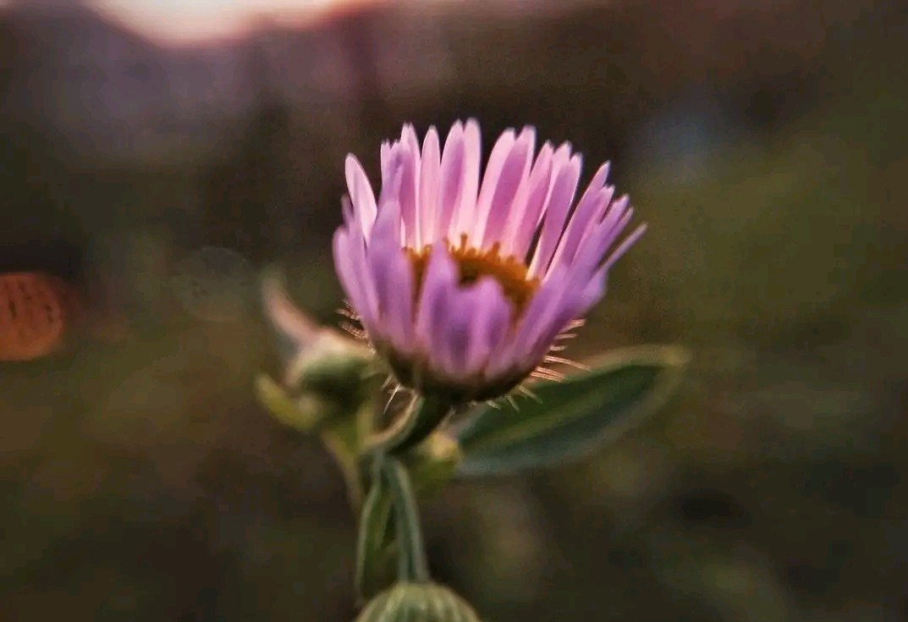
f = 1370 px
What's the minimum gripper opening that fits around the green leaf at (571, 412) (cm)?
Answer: 0.5 cm.
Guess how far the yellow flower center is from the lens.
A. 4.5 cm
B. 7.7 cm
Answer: B
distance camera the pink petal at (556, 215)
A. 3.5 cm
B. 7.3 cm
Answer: B
